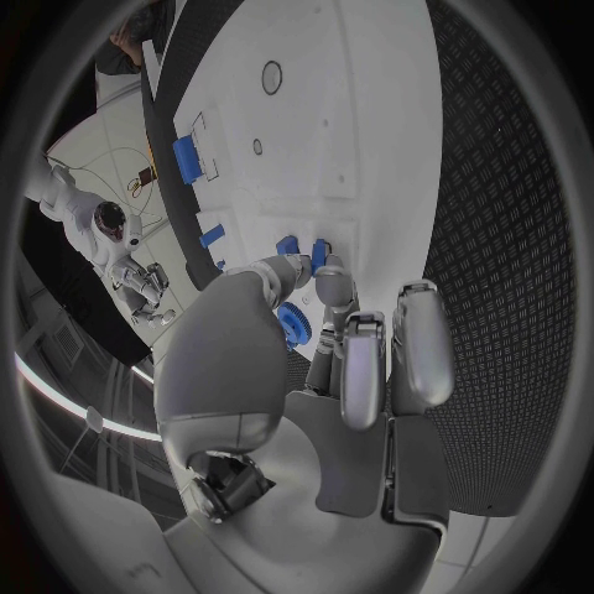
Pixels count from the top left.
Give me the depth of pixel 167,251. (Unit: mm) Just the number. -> 1306
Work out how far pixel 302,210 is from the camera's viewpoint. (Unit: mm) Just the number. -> 136
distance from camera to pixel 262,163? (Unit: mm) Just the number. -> 129
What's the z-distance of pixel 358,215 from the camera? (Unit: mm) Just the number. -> 107
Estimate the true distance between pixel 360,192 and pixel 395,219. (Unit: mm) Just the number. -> 27
